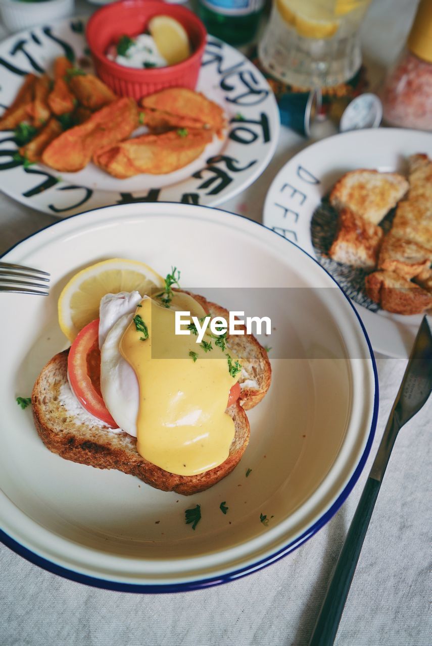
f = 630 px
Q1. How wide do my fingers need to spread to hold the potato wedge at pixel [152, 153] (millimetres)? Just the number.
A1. 25

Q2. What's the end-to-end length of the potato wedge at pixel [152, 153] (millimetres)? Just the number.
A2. 76

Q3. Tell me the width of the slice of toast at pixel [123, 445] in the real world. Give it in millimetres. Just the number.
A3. 97

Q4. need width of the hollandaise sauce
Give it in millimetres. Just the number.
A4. 45

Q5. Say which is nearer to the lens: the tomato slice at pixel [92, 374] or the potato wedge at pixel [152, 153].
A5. tomato slice

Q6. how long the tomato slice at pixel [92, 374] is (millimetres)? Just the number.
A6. 83

